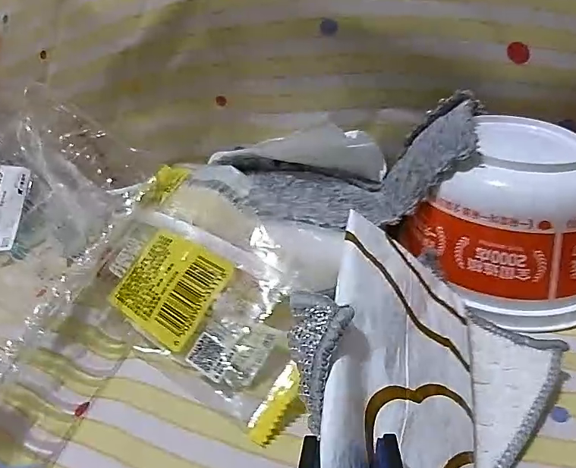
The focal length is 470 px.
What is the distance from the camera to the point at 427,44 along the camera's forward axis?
279mm

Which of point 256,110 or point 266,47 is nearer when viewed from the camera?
point 266,47

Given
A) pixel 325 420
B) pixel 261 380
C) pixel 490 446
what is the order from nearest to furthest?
pixel 325 420 < pixel 490 446 < pixel 261 380

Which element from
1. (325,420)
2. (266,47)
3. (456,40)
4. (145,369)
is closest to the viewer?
(325,420)

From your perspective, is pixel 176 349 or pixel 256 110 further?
pixel 256 110

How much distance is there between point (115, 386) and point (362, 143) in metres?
0.195

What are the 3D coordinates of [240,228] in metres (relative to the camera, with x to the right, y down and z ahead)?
(-0.024, -0.003, 0.238)

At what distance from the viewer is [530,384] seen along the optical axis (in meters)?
0.157

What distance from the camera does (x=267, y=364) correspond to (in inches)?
7.69

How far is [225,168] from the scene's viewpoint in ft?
0.905

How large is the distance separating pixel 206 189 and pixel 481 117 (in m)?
0.163

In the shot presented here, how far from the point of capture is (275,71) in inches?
12.46

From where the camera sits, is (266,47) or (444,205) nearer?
(444,205)

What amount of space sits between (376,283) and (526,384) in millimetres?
75

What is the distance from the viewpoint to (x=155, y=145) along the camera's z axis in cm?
39.0

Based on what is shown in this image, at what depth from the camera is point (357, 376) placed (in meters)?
0.122

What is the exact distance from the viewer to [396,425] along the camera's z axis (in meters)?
0.121

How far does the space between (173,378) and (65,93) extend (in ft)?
1.033

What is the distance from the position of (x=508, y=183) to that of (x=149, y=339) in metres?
0.193

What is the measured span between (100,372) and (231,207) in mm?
109

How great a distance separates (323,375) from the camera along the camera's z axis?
118 millimetres

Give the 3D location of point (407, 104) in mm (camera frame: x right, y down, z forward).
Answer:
(78, -91, 306)

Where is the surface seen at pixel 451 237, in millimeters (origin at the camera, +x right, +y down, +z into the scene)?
(79, 0, 220)
